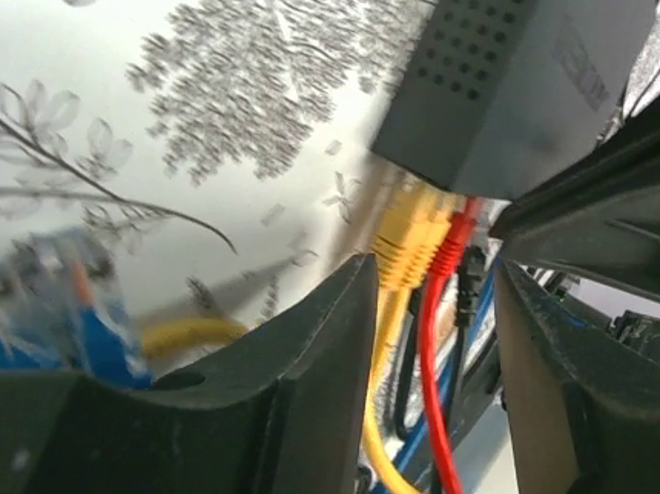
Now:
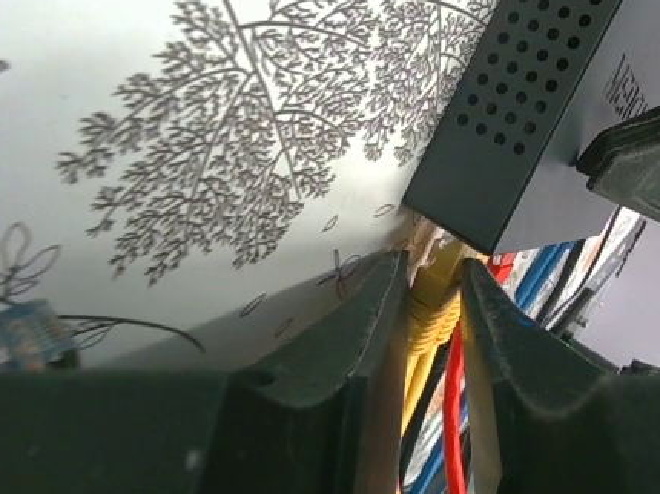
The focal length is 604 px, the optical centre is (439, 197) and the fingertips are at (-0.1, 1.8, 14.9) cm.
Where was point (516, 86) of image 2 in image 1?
[469, 40]
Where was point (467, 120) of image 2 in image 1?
[426, 72]
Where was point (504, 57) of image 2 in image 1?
[457, 15]
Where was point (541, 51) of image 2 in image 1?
[489, 7]
